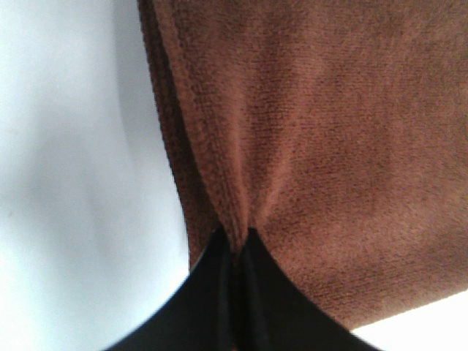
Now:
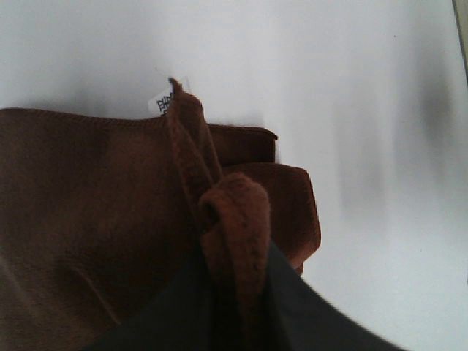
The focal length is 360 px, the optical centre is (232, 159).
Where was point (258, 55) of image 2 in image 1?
out of view
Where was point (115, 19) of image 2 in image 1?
out of view
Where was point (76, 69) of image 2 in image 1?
out of view
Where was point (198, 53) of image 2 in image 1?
out of view
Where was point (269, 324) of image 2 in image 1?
on the gripper
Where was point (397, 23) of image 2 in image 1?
out of view
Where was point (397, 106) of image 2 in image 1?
out of view
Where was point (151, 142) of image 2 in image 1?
out of view
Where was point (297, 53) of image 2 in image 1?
out of view
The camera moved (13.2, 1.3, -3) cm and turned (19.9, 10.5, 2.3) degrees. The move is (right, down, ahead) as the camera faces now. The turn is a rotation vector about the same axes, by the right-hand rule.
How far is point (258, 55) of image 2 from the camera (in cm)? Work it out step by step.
Same point in image 1: out of view, so can't triangulate
Depth ≈ 27.2 cm
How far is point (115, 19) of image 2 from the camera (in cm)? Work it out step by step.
Same point in image 1: out of view, so can't triangulate
Depth ≈ 22.7 cm
